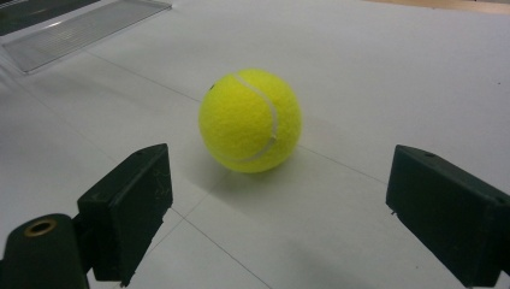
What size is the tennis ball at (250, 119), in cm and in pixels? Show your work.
True size ~ 6.3 cm
Opposite edges: (250, 69), (250, 172)
Size in the image = 172 - 69 = 103 px
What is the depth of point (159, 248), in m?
0.155
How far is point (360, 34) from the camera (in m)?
0.313
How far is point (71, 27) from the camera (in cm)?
44.3
